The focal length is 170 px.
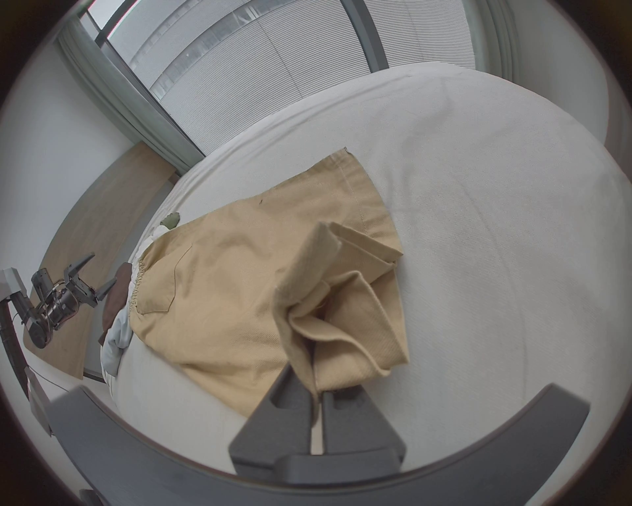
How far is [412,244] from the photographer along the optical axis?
0.386ft

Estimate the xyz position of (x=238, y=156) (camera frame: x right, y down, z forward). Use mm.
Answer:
(-248, -315, 479)

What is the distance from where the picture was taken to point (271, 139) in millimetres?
421

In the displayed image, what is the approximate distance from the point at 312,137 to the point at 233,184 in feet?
0.663

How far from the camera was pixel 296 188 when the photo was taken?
0.198m

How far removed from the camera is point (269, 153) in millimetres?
362

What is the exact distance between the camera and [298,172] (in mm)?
247

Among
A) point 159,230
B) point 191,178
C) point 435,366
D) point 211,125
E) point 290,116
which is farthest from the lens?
point 211,125

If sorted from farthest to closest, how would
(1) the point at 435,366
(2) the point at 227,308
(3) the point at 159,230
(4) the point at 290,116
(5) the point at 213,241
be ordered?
(4) the point at 290,116, (3) the point at 159,230, (5) the point at 213,241, (2) the point at 227,308, (1) the point at 435,366

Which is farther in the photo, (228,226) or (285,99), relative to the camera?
(285,99)

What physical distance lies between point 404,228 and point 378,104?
1.172 feet

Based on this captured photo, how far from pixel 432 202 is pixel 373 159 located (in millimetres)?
99

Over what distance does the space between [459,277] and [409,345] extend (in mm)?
56

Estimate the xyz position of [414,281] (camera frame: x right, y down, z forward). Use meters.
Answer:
(0.068, 0.019, 0.105)

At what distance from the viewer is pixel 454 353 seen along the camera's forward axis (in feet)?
0.243

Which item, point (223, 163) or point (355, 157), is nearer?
point (355, 157)

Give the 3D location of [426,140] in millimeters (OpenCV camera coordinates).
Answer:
(143, -145, 170)

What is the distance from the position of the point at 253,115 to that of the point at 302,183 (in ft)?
3.745

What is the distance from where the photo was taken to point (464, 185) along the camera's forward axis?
0.390 ft

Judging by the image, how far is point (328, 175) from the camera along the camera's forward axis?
0.610 feet

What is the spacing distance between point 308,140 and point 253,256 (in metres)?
0.276

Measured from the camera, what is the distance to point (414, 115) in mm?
214

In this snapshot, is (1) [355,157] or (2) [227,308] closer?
(2) [227,308]
